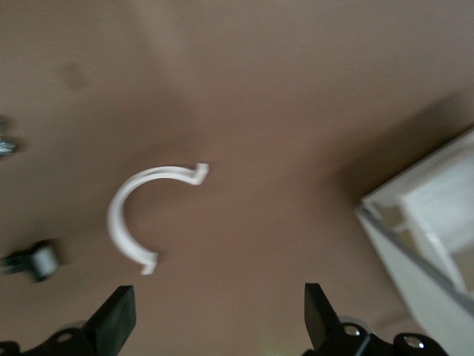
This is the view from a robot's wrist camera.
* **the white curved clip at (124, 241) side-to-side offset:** left 164 millimetres
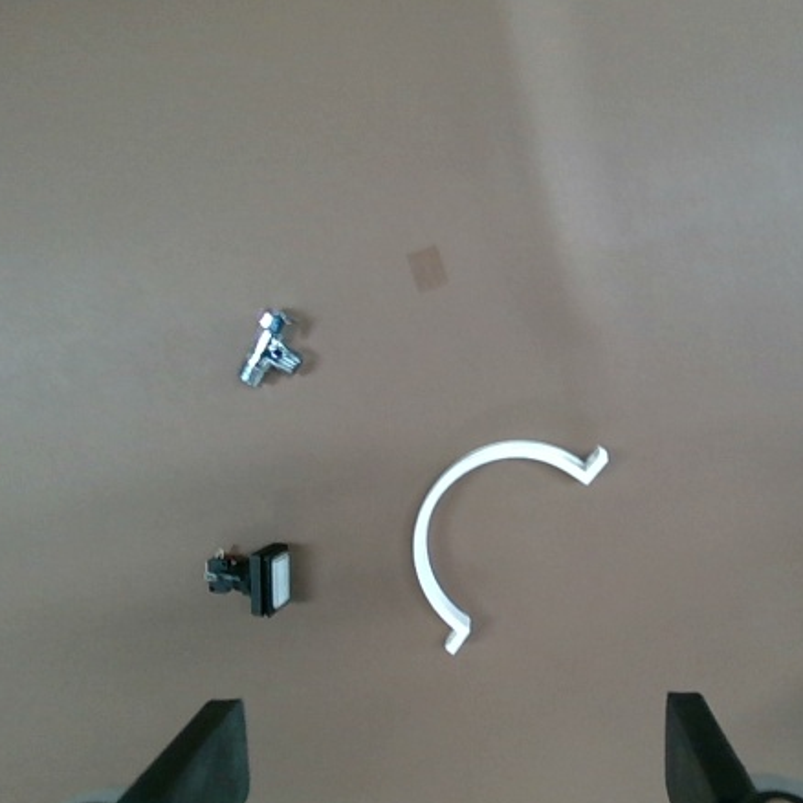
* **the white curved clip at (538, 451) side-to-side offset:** right 35 millimetres
